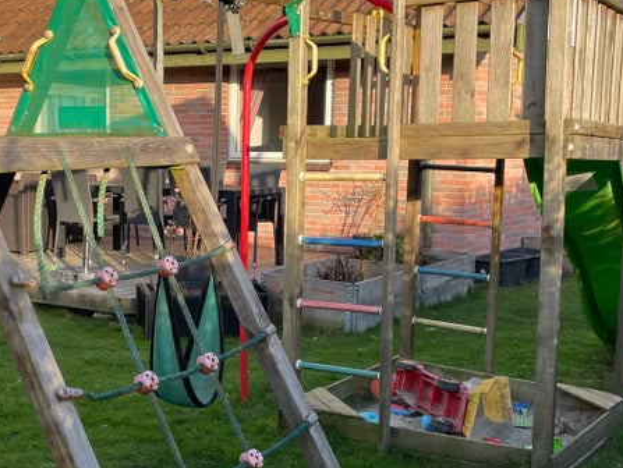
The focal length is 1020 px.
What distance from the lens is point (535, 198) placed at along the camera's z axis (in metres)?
7.46

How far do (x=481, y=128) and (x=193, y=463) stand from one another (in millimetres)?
2444

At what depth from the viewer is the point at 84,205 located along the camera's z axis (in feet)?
11.0

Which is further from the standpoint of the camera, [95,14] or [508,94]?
[508,94]

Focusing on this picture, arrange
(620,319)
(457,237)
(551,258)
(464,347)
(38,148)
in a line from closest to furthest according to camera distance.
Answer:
(38,148) < (551,258) < (620,319) < (464,347) < (457,237)

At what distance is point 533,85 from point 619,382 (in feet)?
8.15

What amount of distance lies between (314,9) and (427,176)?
2.88 meters

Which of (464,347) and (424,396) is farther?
(464,347)

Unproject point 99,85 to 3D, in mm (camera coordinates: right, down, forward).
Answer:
(-799, -562, 3784)

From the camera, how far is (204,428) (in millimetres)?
6275

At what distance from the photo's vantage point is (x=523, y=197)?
1469 cm

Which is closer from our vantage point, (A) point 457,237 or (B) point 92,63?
(B) point 92,63

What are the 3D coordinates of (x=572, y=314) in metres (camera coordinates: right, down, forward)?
(2.71, 0.85, 11.15)

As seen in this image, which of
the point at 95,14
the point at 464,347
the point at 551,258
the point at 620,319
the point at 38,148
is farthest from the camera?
the point at 464,347

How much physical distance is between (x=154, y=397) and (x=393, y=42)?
10.5 feet

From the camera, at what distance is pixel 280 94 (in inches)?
555

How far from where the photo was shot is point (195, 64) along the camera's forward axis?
13.9 m

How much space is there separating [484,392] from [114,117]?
3.41 metres

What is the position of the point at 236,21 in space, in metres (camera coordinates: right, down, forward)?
(-0.38, -1.07, 5.14)

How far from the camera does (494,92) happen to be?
5.80 m

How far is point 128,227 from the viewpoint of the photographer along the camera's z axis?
13.2 metres

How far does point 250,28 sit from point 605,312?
271 inches

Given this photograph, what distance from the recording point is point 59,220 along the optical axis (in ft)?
34.6
